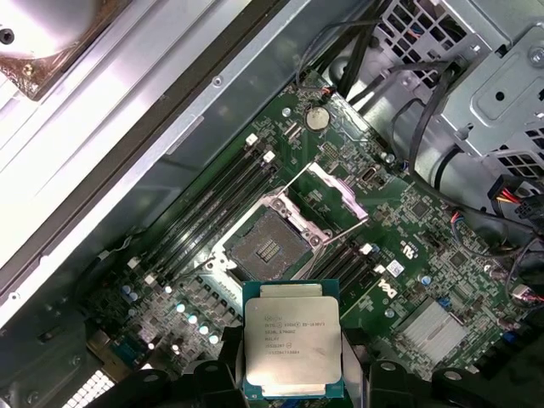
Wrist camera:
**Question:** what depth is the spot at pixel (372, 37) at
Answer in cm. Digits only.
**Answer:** 30.2

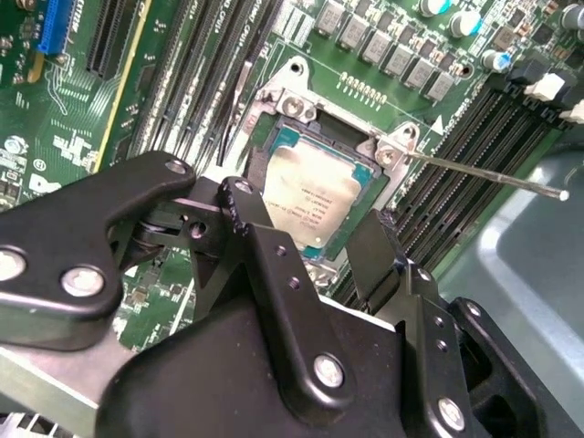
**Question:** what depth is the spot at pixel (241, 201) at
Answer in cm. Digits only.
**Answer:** 10.4

